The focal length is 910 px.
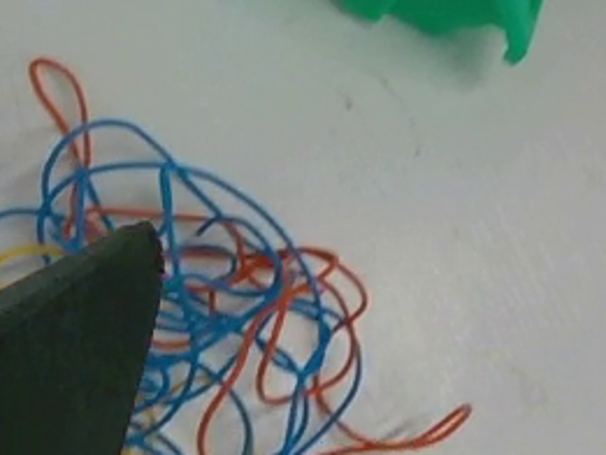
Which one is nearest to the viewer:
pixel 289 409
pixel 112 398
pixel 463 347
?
pixel 112 398

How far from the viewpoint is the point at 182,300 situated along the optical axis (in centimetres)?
27.6

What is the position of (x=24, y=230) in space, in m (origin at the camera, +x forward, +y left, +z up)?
(0.276, 0.079, 0.000)

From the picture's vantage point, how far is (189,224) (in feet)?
0.950

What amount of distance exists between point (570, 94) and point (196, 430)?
18.8 cm

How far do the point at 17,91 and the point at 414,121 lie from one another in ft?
0.428

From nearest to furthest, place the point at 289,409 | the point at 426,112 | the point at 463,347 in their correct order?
1. the point at 289,409
2. the point at 463,347
3. the point at 426,112

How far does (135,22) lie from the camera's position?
303 mm

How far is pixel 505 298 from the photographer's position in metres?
0.314

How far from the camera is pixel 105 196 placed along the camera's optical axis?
285 mm

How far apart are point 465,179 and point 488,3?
64 mm

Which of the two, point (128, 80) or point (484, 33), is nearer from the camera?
point (128, 80)

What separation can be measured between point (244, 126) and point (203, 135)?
0.014m

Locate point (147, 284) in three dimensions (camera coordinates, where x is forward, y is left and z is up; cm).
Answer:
(14.9, 2.4, -0.9)

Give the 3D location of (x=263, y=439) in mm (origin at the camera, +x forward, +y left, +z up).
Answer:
(279, 11, -62)

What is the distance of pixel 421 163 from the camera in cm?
31.9

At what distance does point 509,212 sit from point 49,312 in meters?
0.236

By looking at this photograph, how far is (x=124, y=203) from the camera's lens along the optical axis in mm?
286

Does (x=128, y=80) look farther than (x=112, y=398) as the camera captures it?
Yes

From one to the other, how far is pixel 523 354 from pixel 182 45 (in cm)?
15.5

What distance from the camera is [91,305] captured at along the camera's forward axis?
0.126 metres

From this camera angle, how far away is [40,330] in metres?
0.111

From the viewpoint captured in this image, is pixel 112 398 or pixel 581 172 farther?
pixel 581 172
